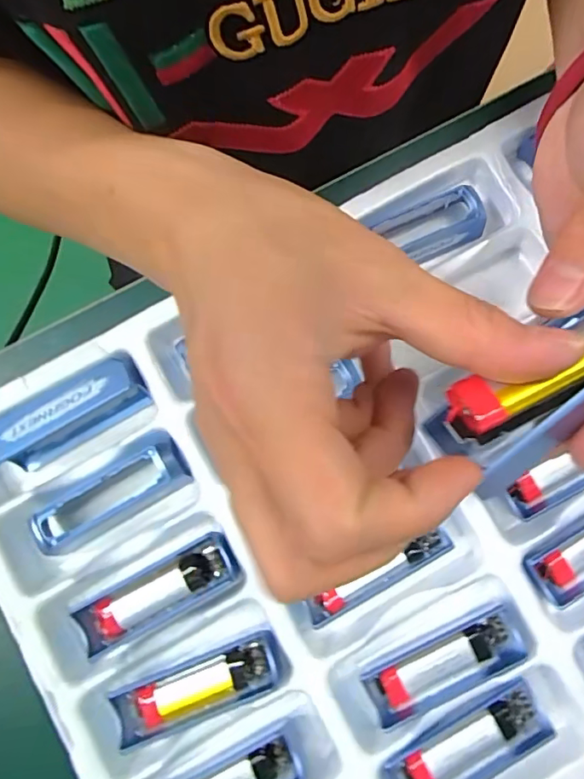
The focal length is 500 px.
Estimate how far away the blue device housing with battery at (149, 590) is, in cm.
25.6
